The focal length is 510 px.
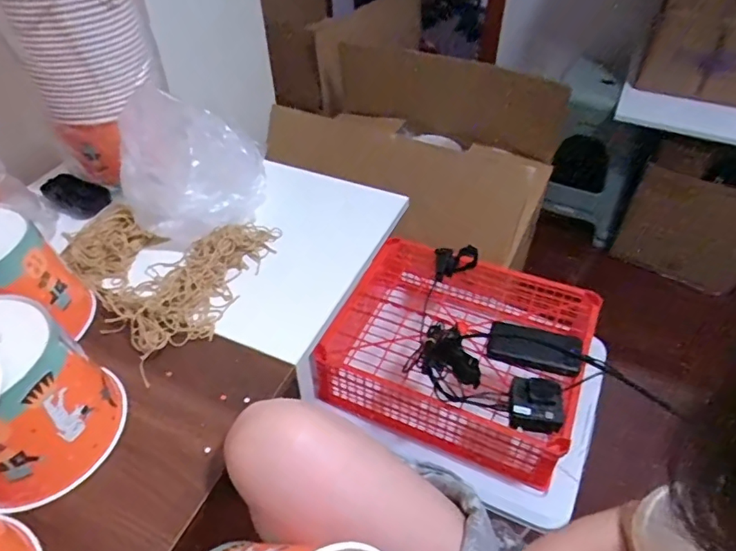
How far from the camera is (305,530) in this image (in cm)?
42.1

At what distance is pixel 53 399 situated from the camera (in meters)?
0.445

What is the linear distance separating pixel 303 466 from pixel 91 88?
0.554 meters

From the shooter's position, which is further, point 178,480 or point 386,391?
point 386,391

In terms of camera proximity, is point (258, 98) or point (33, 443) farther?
point (258, 98)

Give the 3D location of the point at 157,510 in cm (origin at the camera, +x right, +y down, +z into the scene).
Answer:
(-19.2, 21.5, 47.0)

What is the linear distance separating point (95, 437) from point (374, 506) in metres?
0.274

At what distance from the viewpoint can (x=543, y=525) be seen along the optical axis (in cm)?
87.3

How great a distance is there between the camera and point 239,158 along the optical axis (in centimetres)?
71.5

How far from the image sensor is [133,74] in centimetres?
69.7

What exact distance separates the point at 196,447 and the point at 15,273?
0.854 feet

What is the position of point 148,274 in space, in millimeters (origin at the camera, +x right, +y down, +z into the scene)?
(-291, -1, 682)

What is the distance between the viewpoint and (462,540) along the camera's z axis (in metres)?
0.459

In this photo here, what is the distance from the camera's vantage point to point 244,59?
1353mm

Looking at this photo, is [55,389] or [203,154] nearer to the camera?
[55,389]

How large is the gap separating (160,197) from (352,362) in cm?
44.0

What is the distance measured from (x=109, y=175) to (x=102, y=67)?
0.175 meters

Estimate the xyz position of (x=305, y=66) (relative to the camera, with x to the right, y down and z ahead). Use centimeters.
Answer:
(-18.6, -61.8, 151.7)

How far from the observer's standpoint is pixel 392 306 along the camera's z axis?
1027 millimetres

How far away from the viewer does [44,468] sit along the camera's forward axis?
0.455 metres

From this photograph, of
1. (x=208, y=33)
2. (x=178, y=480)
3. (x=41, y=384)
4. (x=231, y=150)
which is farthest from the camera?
(x=208, y=33)

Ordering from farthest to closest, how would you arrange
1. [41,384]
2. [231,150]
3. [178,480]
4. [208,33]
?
[208,33], [231,150], [178,480], [41,384]

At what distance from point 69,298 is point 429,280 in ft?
2.408
